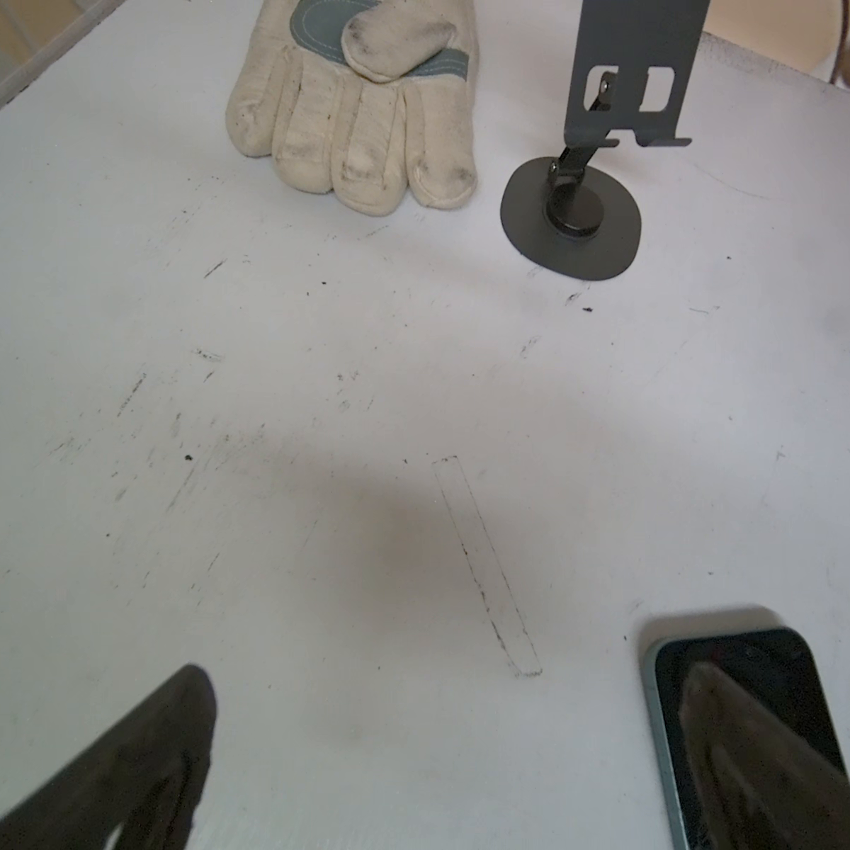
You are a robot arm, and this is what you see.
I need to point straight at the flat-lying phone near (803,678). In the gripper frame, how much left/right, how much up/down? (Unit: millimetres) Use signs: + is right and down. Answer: [+146, +88]
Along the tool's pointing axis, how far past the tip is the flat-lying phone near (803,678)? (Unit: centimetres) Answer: 6.7
